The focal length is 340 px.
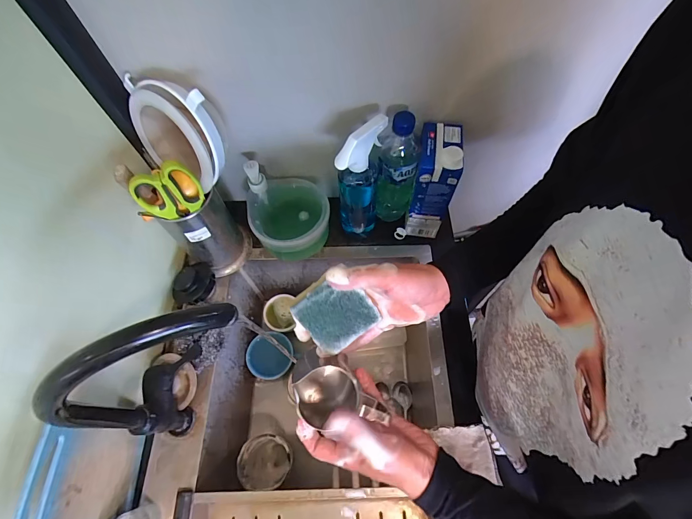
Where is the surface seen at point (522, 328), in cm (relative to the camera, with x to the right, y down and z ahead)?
(16.5, 6.5, 31.6)

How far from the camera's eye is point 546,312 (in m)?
0.288

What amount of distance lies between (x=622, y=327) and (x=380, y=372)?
56.4 cm

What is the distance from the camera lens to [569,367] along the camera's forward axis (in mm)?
279

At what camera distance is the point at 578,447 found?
26.9 cm

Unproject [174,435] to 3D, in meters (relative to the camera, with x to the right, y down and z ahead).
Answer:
(-0.254, 0.259, 0.496)

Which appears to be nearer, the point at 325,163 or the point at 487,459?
the point at 487,459

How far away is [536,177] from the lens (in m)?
0.630

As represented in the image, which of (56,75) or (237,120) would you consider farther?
(237,120)

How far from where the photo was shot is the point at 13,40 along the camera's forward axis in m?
0.348

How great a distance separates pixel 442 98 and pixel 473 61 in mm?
67

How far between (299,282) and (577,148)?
53.0cm

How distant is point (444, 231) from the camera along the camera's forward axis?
0.612m

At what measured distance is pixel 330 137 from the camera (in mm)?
554

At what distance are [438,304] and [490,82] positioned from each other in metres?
0.336

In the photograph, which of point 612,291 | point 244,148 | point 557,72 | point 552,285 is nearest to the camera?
point 612,291

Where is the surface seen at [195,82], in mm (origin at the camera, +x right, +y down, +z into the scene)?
(-198, -234, 443)

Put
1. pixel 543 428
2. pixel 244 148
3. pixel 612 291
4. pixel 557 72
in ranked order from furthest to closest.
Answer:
pixel 244 148, pixel 557 72, pixel 543 428, pixel 612 291

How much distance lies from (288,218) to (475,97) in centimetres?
36.1

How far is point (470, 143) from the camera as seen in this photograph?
587 millimetres

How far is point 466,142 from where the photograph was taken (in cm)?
58.7

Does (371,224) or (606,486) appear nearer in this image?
(606,486)

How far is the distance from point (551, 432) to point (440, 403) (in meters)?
0.209
